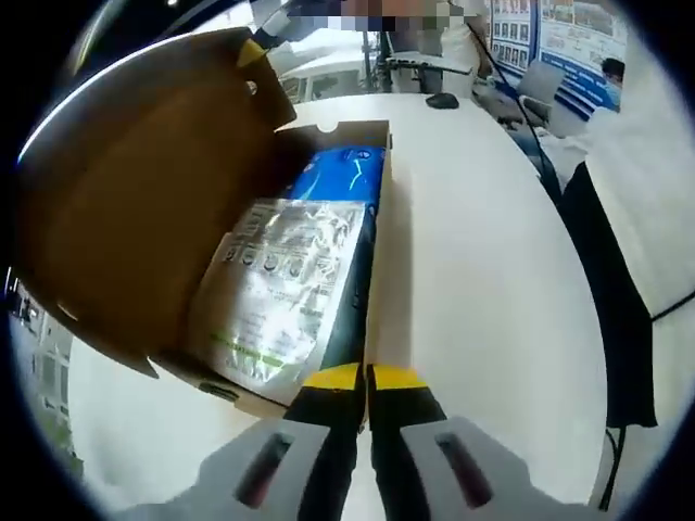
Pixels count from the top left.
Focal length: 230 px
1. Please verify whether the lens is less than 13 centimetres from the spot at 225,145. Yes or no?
no
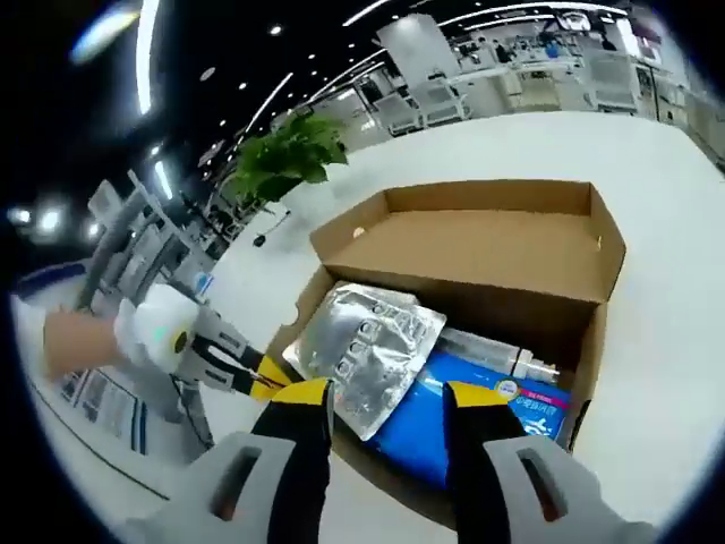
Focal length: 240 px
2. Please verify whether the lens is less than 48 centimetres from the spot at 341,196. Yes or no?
no
